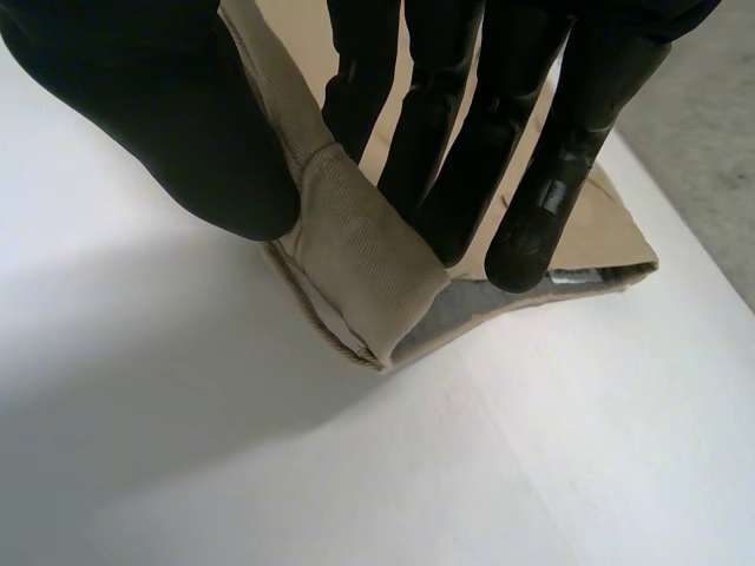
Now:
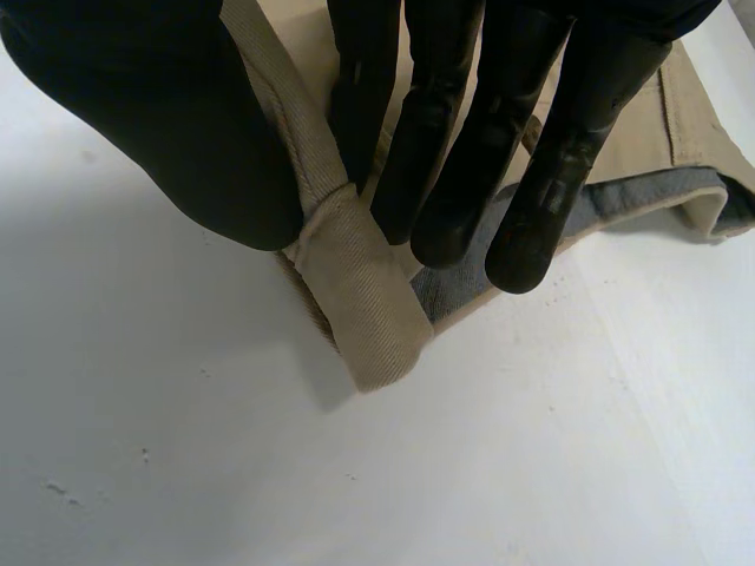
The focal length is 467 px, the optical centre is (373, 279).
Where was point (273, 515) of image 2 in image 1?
out of view
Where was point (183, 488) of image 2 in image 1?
out of view
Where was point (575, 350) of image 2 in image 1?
[473, 462]
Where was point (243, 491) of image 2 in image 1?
out of view
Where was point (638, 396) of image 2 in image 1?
[543, 494]
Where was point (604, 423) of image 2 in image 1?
[510, 533]
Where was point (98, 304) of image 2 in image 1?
out of view
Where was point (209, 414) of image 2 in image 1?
out of view
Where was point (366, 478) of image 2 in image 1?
out of view
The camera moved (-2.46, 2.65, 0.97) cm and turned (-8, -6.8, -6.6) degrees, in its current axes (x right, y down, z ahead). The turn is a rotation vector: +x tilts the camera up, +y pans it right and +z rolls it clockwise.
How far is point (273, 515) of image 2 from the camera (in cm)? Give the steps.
In image 1: out of view, so can't triangulate
Estimated depth ≈ 11.3 cm
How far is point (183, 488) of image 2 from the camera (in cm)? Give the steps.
In image 1: out of view, so can't triangulate
Estimated depth ≈ 10.6 cm
